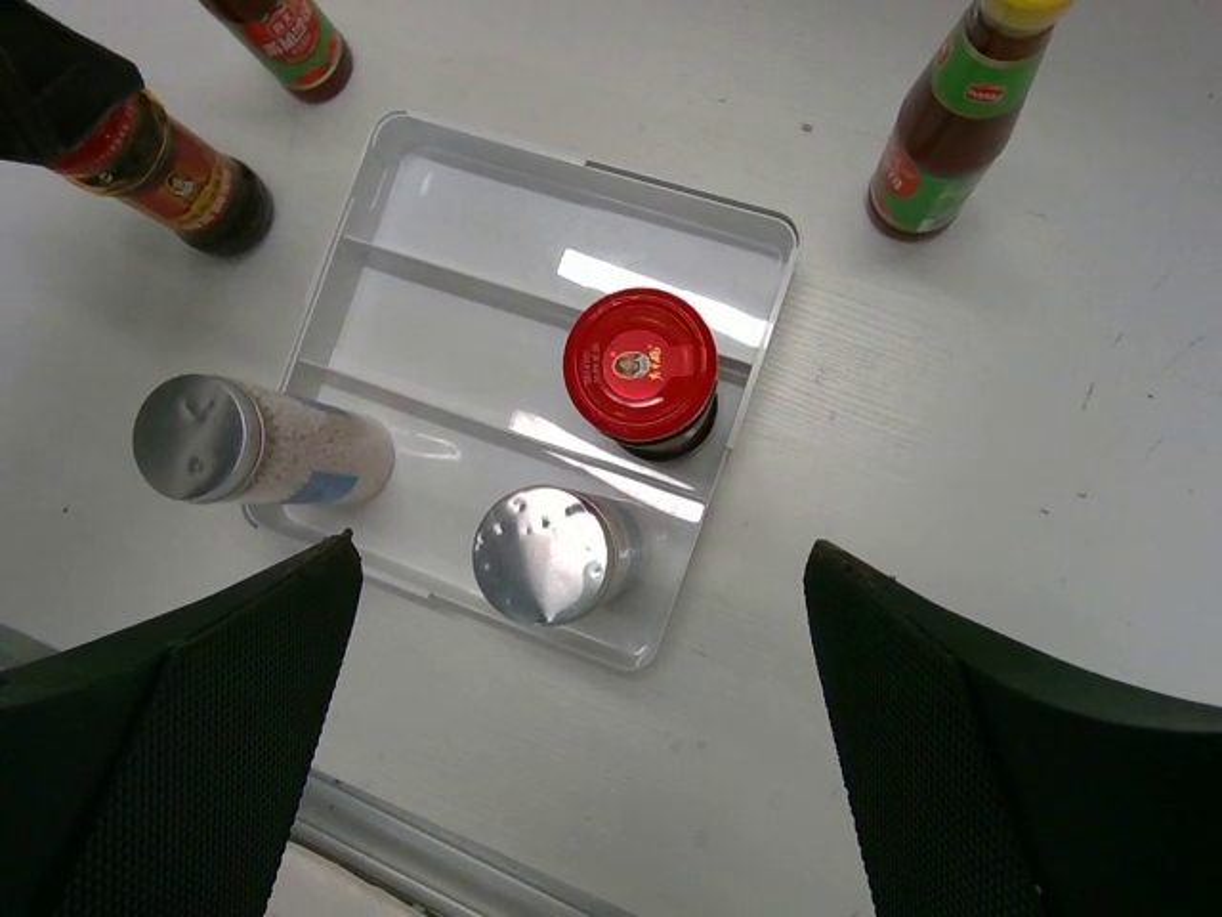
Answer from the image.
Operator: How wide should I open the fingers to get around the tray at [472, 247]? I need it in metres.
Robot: 0.270 metres
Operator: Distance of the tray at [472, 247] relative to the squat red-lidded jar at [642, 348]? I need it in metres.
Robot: 0.210 metres
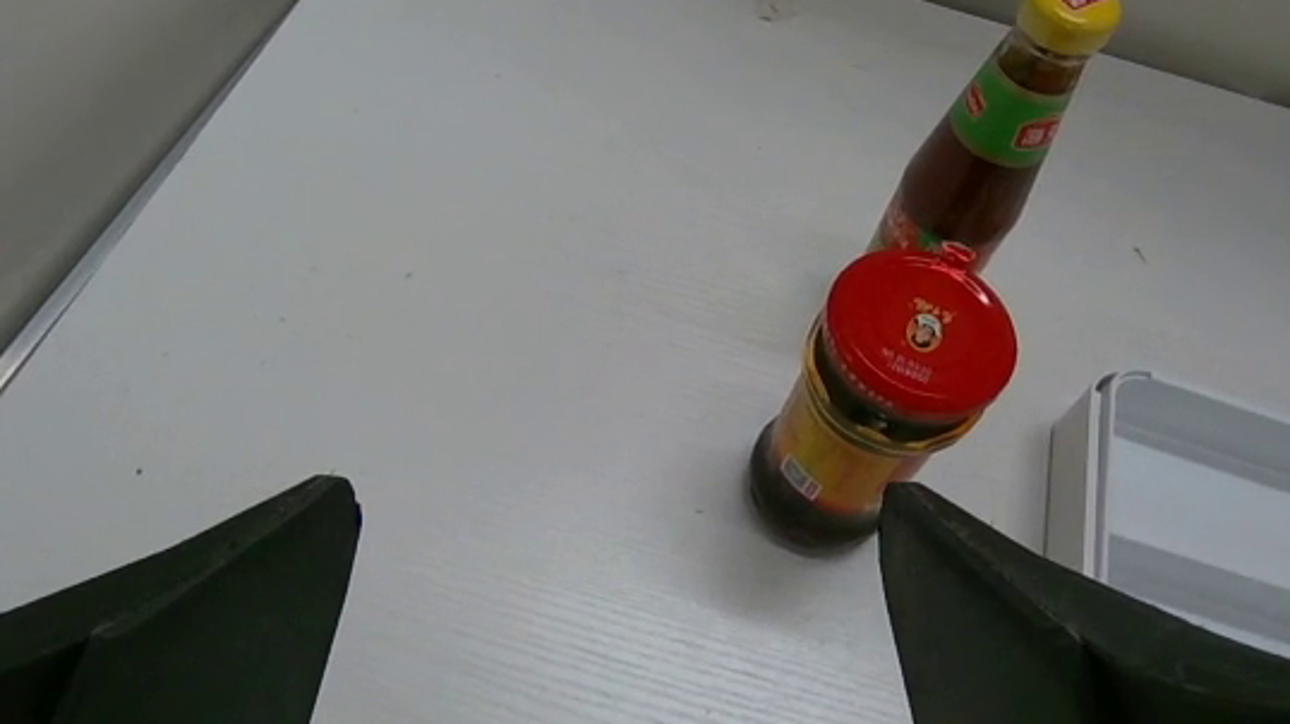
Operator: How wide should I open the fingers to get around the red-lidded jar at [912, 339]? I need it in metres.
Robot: 0.058 metres
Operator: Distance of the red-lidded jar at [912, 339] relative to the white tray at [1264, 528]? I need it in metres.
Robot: 0.254 metres
